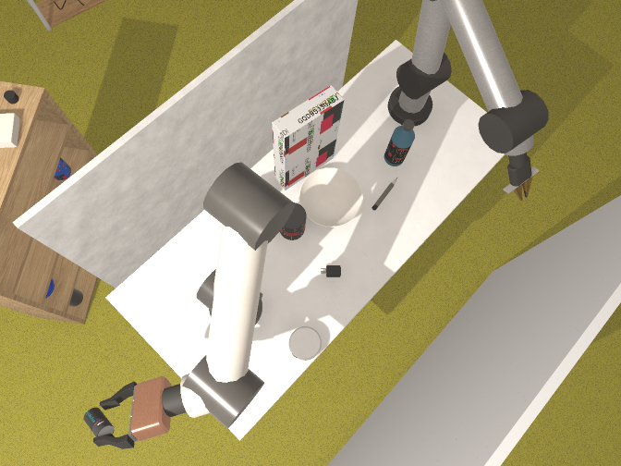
camera-to-can @ (305, 343) distance: 4.2 feet.
front-most of the box @ (306, 137), pixel (383, 195): The box @ (306, 137).
farther object (the bottle @ (400, 143) | pixel (201, 375)): The bottle @ (400, 143).
the battery @ (98, 422) range from camera: 3.1 feet.
depth at pixel (486, 345): 4.5 feet.
pixel (312, 177) camera range: 4.7 feet.
pixel (319, 199) z-depth: 4.7 feet.
